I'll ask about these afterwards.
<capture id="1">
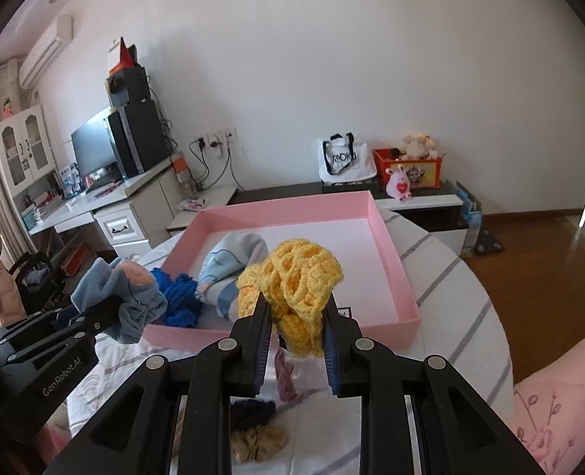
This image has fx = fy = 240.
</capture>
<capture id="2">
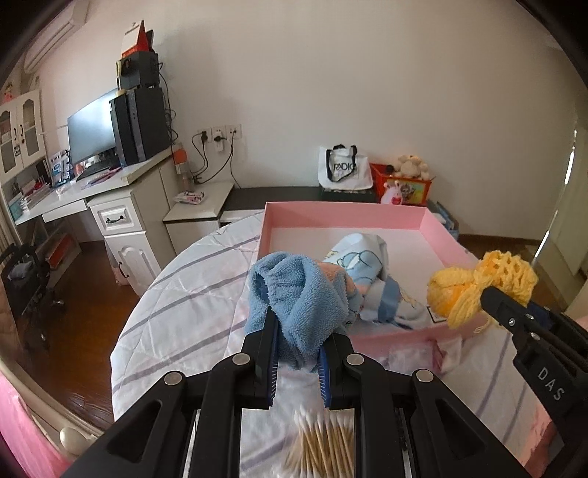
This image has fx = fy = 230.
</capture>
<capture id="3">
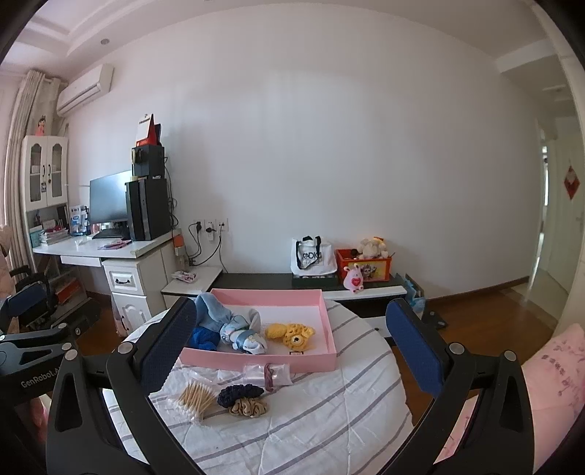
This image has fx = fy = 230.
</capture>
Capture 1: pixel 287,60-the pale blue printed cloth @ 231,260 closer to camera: The pale blue printed cloth @ 231,260.
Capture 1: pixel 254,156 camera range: 134 centimeters.
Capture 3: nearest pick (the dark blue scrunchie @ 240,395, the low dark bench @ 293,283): The dark blue scrunchie.
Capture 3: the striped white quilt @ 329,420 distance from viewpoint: 25 centimeters.
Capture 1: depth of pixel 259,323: 9 centimeters.
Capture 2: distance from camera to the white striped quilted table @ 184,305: 29 centimeters.
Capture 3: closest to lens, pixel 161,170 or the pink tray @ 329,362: The pink tray @ 329,362.
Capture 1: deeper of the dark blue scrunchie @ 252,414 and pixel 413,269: Pixel 413,269.
